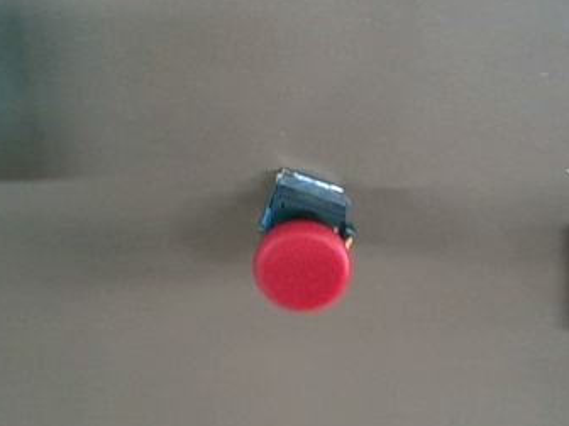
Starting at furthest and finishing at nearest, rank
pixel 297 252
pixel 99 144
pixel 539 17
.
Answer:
pixel 99 144 → pixel 539 17 → pixel 297 252

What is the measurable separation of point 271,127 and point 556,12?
0.139 meters

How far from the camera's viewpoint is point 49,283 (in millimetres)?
346

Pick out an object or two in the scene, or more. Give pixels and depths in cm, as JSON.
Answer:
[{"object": "red button", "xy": [305, 262], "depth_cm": 25.5}]

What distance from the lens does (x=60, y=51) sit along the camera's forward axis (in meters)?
0.303

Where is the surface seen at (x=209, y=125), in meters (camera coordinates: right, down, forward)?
(-0.035, -0.041, 0.313)

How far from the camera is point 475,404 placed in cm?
36.6

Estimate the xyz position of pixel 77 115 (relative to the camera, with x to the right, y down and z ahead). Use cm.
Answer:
(-9.8, -4.6, 31.4)

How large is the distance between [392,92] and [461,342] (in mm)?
142

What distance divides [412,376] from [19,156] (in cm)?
23.4

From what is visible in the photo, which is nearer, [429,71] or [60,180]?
[429,71]

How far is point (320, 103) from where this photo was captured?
0.308m

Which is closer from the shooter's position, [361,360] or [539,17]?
[539,17]

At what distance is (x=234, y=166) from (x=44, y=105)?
93 millimetres

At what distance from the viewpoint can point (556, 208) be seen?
323 millimetres

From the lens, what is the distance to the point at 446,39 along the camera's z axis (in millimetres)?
295

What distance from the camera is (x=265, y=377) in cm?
36.3

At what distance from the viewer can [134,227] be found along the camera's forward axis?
0.333 meters
